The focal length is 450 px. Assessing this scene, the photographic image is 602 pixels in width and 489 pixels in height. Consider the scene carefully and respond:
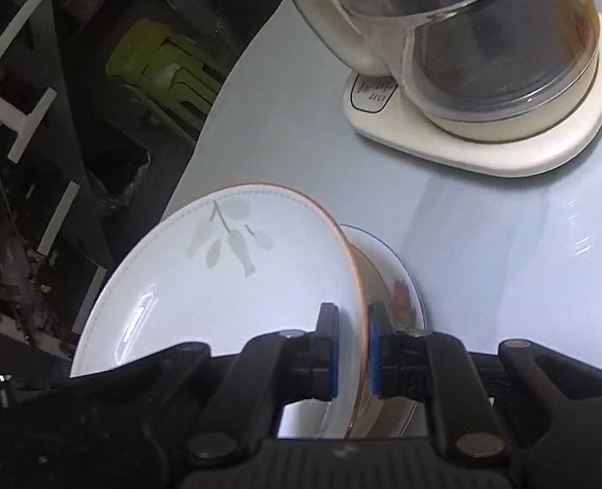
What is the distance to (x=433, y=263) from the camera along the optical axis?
0.313 metres

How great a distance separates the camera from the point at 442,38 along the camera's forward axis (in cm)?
21.4

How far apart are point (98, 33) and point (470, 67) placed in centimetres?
234.8

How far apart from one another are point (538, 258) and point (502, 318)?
45mm

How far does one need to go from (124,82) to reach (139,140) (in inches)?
25.09

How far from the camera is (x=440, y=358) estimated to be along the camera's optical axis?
0.088m

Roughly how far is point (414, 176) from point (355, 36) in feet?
0.401

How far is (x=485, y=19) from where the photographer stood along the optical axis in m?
0.193

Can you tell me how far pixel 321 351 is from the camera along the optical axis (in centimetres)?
10.4

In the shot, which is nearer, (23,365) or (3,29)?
(3,29)

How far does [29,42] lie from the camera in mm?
1317

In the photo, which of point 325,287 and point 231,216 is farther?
point 231,216

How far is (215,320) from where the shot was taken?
0.680ft

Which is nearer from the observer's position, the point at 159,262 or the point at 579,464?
the point at 579,464

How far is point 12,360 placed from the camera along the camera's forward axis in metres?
1.228

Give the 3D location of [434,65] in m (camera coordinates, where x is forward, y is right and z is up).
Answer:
(0.239, 0.075, 0.102)

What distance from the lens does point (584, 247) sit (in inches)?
9.84

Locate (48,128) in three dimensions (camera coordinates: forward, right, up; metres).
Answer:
(1.454, -0.939, 0.398)

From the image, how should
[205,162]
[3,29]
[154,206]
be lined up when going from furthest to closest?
[154,206]
[3,29]
[205,162]

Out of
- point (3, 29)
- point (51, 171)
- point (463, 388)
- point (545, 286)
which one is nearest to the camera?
point (463, 388)

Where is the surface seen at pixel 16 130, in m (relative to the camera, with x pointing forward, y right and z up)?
(1.131, -0.853, 0.308)

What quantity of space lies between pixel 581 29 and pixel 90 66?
231.9cm

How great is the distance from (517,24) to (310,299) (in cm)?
16.9
